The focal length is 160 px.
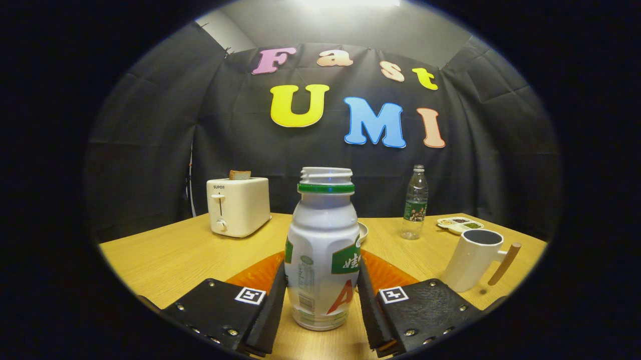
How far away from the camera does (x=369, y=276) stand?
90mm

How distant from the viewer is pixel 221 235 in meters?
0.339

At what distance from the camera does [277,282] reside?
0.085m

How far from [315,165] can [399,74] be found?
98.0 centimetres

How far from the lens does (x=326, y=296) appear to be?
0.090 m

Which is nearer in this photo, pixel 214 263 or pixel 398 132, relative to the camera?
pixel 214 263

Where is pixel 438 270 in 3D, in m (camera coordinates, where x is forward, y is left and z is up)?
(0.198, -0.197, -0.169)

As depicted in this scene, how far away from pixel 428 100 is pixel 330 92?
696 mm

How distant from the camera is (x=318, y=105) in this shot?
0.744 metres

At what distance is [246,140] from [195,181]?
0.393 m

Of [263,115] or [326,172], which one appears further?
[263,115]

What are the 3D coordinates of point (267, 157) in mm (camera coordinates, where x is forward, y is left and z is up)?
(728, 275, 157)

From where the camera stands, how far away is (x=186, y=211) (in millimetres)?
681

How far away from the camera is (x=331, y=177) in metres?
0.097

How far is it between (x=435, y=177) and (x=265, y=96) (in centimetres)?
109.6

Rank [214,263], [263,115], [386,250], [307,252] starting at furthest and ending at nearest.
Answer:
[263,115], [386,250], [214,263], [307,252]

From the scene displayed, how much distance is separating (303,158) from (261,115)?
34.4 centimetres

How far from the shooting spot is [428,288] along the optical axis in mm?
58

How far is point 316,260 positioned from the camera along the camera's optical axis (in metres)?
0.090

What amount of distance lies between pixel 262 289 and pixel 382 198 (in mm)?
794

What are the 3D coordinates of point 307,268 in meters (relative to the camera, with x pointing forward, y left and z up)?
(0.091, 0.011, -0.059)

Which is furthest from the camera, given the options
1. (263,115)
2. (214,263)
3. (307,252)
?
(263,115)

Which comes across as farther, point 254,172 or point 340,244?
point 254,172
